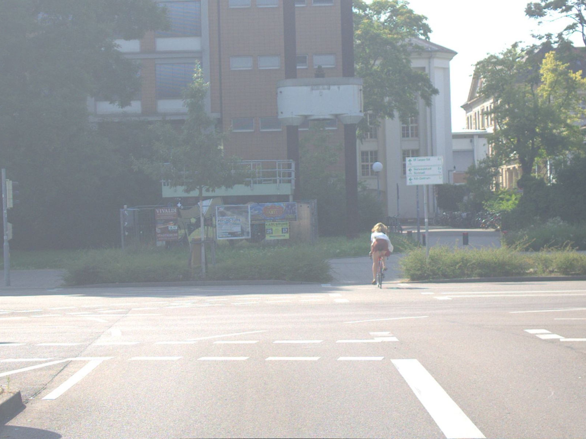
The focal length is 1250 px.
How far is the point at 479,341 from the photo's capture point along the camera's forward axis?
45.7 ft

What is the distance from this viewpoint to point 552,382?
34.4 ft

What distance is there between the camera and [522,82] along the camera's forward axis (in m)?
72.6

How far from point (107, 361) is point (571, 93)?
62256mm

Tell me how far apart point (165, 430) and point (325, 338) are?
20.6 ft

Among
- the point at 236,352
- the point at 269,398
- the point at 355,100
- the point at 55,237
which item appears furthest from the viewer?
the point at 55,237

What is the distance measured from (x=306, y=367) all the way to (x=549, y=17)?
53129mm

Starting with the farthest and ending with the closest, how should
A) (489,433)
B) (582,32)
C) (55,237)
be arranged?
(582,32)
(55,237)
(489,433)

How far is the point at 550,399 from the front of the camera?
31.8ft

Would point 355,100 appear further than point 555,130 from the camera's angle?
No

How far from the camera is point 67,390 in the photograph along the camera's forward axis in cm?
1046

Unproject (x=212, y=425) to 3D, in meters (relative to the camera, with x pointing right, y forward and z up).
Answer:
(-0.57, 8.84, -1.44)

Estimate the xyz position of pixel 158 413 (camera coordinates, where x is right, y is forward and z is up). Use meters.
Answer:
(-1.00, 9.34, -1.44)

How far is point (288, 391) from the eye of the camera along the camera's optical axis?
10209 millimetres

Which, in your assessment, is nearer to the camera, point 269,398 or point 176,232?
point 269,398

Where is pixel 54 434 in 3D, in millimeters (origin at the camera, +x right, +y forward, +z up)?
(-1604, 8403, -1435)

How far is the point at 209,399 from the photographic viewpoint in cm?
979

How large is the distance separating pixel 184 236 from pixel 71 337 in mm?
29344

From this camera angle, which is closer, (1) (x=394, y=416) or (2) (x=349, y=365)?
(1) (x=394, y=416)

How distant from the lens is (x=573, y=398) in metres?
9.77

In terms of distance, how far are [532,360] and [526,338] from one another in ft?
5.96

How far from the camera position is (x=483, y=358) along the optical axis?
1232 cm

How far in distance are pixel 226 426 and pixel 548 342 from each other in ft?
19.1
